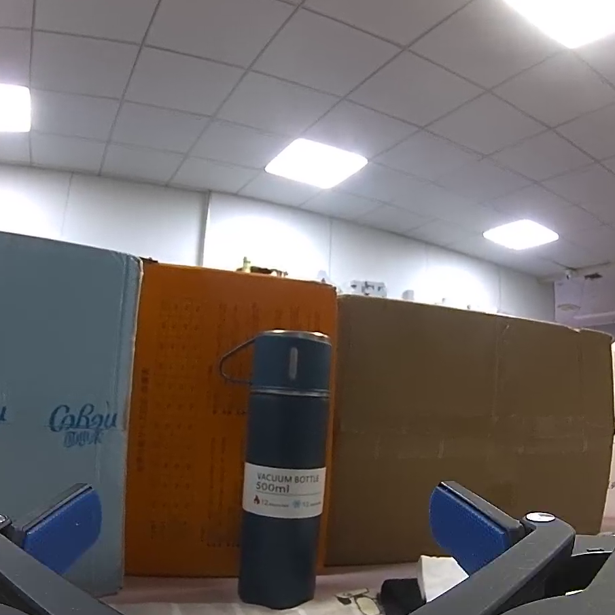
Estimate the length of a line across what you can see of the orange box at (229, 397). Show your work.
Physical size ≈ 28.0 cm
Edges: (213, 576), (241, 273)
Apparent size = √((241 - 213)² + (576 - 273)²) = 304 px
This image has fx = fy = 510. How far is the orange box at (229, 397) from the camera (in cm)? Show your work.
Depth = focal length · physical size / apparent size = 510 · 28.0 / 304 = 47.0 cm
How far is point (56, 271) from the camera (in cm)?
35.7
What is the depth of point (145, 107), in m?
2.842
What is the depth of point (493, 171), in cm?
331.4
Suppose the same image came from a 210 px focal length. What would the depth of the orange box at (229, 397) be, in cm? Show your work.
Depth = focal length · physical size / apparent size = 210 · 28.0 / 304 = 19.3 cm
